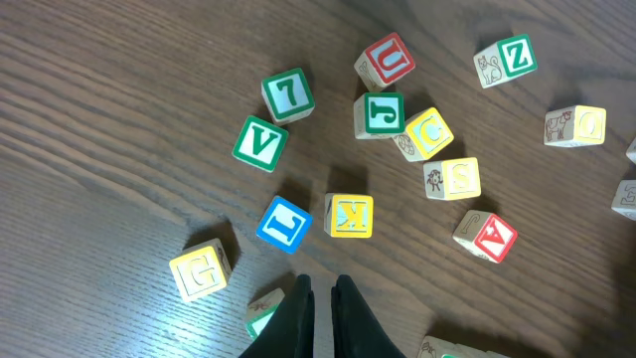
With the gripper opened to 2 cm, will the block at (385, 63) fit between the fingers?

no

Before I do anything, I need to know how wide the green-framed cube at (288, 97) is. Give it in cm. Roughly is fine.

3 cm, roughly.

